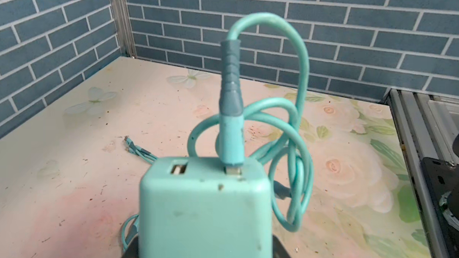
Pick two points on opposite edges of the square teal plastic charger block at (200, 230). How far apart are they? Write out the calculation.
Real size ~ 3.9 cm
Edges: (139, 230), (271, 230)
Size in pixels = 271 - 139 = 132 px
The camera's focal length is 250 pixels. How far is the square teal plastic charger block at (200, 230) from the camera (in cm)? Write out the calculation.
Depth = focal length * real size / size in pixels = 250 * 3.9 / 132 = 7.4 cm
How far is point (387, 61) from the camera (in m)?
0.563
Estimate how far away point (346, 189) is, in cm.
38.7
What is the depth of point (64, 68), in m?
0.638
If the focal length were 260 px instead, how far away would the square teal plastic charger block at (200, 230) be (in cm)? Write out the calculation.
Depth = focal length * real size / size in pixels = 260 * 3.9 / 132 = 7.7 cm
